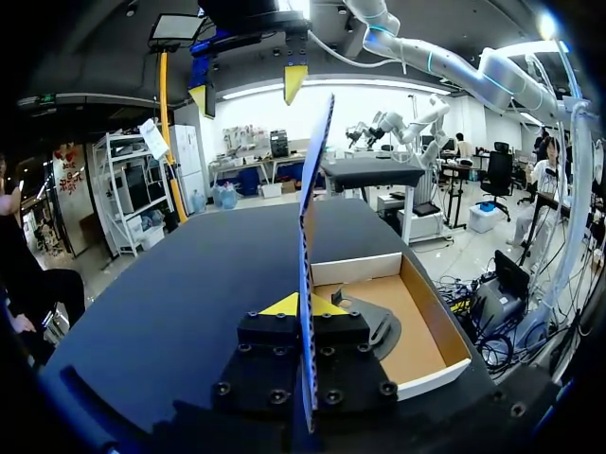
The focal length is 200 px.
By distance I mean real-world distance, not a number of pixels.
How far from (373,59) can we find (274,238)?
16.643ft

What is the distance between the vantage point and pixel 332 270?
276 mm

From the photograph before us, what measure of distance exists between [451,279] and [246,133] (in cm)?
490.7

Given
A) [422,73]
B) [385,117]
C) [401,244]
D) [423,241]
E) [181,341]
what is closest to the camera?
[181,341]

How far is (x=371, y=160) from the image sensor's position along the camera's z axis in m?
1.891

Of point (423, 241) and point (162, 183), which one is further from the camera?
point (162, 183)

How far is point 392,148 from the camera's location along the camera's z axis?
148.94 inches

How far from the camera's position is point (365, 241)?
0.393m

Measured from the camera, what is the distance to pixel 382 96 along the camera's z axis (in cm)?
403.7

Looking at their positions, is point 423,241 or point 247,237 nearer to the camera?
point 247,237

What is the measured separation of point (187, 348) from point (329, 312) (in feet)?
0.713

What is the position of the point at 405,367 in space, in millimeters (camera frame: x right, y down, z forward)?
(98, 142, 137)

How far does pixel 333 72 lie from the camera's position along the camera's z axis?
3660 mm

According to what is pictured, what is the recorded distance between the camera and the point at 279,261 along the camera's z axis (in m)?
0.361

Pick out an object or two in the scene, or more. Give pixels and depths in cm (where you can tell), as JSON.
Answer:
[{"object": "lid", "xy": [306, 251]}, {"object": "stand", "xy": [381, 325], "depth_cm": 17.0}]

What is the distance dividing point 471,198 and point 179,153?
5.689 metres

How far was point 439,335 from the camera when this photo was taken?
150 mm

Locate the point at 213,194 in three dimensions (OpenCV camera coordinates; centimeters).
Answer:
(-193.7, -58.9, 392.2)
